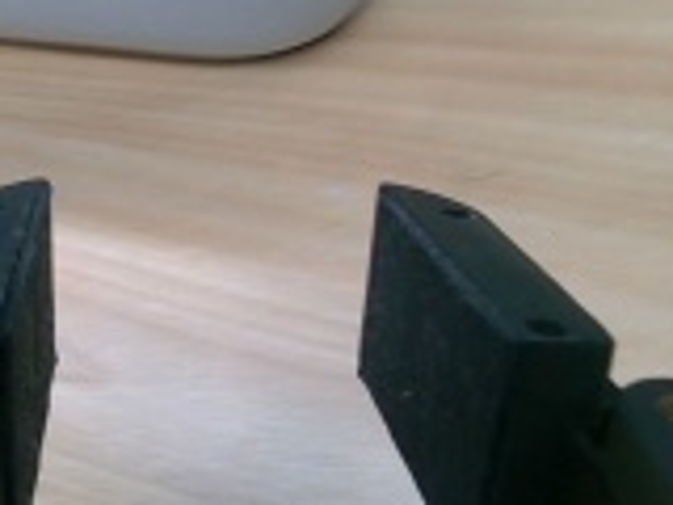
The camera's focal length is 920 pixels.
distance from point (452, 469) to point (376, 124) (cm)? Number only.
10
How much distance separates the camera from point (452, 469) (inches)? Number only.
3
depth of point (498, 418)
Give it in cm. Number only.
8
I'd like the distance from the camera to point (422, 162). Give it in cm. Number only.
17
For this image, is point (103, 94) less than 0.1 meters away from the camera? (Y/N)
N.
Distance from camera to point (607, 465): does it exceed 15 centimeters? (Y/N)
N.
